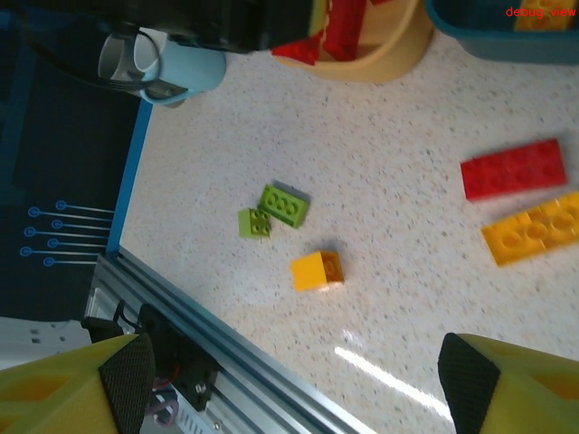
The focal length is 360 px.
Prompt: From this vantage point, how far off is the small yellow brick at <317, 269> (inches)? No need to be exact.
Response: 13 inches.

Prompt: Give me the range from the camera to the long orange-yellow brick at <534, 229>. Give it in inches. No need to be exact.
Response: 9 inches.

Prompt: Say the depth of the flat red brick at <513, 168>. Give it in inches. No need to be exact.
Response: 10 inches.

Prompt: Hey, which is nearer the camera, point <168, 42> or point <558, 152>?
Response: Point <558, 152>.

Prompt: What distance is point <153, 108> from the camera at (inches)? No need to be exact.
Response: 25 inches.

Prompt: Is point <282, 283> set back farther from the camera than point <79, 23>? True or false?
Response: False.

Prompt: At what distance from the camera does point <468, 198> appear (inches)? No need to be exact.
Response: 11 inches.

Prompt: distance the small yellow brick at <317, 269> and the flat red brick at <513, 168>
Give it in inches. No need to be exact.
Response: 7 inches.

